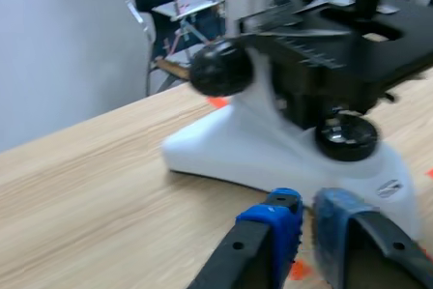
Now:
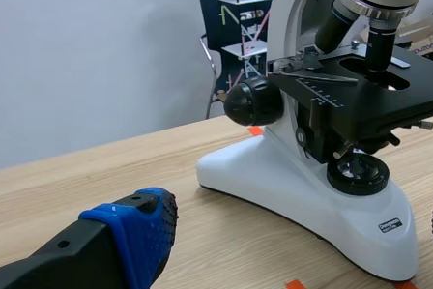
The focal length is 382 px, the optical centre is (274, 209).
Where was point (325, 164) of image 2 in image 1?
[308, 131]
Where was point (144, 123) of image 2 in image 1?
[78, 103]
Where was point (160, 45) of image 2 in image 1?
[81, 12]
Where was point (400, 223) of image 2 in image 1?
[401, 185]
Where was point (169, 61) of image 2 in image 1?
[95, 29]
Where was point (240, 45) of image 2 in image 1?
[173, 4]
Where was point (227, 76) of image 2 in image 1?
[163, 41]
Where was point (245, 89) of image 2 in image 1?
[209, 55]
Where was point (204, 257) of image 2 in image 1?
[191, 251]
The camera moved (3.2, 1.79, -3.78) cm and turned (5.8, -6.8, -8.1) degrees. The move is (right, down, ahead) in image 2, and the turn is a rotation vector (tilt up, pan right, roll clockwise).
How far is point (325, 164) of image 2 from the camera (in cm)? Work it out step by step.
Same point in image 1: (308, 131)
Lens distortion: small
Corrected for the turn = (308, 131) rotated by (-5.8, 6.8, 8.1) degrees = (362, 178)
Shift in x = 362 - 325 = 37 px
Pixels from centre = 362 - 274 = 88 px
Depth = (focal length * move right - pixels from centre * move ahead) / shift = (382 * 3.2 - 88 * (-3.78)) / 37 = (1222.4 - (-332.64)) / 37 = 1555.04 / 37 = 42.0 cm
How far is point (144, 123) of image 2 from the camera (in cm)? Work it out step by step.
Same point in image 1: (78, 103)
Lens distortion: small
Corrected for the turn = (78, 103) rotated by (-5.8, 6.8, 8.1) degrees = (149, 126)
Shift in x = 149 - 144 = 5 px, too small to triangulate
Depth by eye ≈ 158.5 cm
